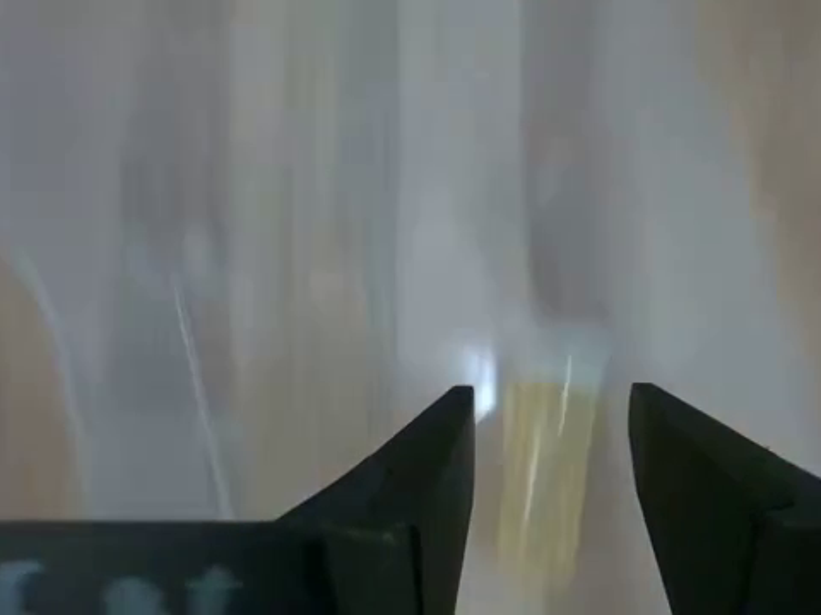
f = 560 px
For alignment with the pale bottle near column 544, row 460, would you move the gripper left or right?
right
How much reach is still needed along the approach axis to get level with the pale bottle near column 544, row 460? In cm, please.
5.1
